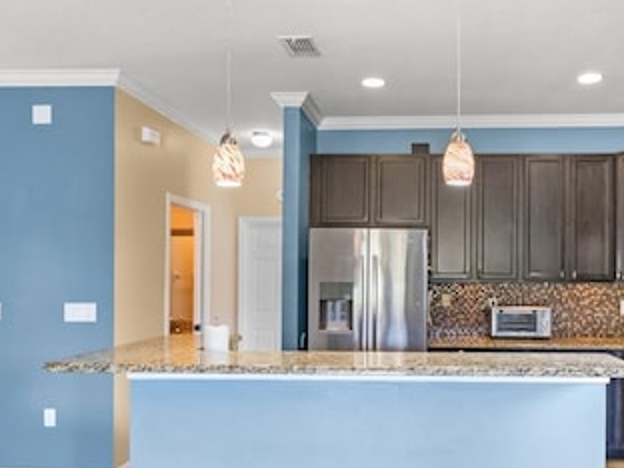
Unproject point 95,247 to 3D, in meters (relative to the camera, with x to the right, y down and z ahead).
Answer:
(-1.45, 0.10, 4.52)

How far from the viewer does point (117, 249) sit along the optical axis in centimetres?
452

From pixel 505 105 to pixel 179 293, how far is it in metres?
4.90

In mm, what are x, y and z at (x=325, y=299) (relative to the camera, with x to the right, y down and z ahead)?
(120, 491, 4510)

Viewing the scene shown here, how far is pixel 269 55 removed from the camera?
153 inches

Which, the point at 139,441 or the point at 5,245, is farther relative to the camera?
the point at 5,245

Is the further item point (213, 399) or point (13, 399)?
point (13, 399)

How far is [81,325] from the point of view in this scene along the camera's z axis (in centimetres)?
450

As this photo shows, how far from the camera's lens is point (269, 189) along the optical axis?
23.4 feet

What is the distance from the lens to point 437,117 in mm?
4996

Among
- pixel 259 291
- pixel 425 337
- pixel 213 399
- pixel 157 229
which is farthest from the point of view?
pixel 259 291

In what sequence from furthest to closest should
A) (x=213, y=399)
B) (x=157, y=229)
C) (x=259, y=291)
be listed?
1. (x=259, y=291)
2. (x=157, y=229)
3. (x=213, y=399)

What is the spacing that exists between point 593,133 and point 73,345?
4.34m

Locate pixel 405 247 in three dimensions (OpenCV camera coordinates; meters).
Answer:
(0.70, 0.10, 4.38)

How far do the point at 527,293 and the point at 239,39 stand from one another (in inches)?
119

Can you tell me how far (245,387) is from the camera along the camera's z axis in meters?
2.40

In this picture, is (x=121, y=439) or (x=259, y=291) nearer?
(x=121, y=439)

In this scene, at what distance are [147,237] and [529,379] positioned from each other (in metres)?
3.57

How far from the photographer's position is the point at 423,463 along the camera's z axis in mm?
2218

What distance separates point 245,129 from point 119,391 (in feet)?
8.60

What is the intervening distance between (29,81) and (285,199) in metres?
1.88

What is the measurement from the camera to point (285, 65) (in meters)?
4.05

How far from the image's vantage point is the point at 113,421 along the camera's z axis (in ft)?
14.5
